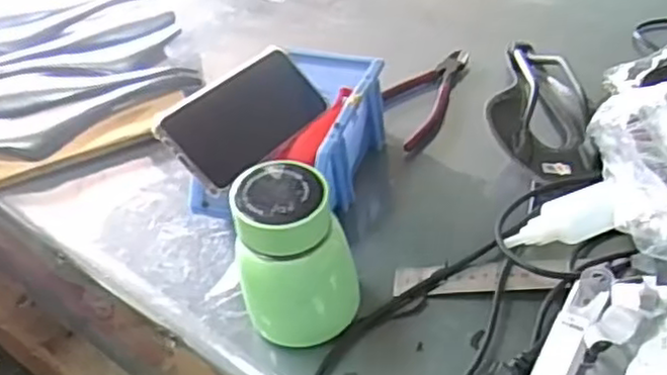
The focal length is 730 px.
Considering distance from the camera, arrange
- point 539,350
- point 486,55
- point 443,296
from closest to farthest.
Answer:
point 539,350 → point 443,296 → point 486,55

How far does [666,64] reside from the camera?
26.75 inches

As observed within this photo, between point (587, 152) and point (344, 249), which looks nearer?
point (344, 249)

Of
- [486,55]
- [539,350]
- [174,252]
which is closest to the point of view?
[539,350]

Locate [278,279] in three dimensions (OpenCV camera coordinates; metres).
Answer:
(-0.037, 0.063, 0.500)

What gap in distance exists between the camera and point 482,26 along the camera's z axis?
896 millimetres

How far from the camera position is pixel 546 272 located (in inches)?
20.98

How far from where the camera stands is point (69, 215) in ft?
2.203

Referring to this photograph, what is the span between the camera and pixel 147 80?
813 mm

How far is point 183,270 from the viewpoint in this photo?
607 millimetres

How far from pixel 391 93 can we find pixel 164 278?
0.306 metres

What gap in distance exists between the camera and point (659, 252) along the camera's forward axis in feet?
1.626

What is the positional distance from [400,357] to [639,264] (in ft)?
0.614

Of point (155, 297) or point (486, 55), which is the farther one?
point (486, 55)

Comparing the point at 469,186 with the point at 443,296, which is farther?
the point at 469,186

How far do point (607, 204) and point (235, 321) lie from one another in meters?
0.300

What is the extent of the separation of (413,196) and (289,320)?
0.678 ft

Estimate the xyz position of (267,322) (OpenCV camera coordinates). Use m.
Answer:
(-0.046, 0.096, 0.518)

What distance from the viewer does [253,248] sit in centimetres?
48.6

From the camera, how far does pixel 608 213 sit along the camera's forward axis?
1.801 ft

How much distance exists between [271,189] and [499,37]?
1.593ft

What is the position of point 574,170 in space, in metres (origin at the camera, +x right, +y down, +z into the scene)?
(0.211, -0.015, 0.626)
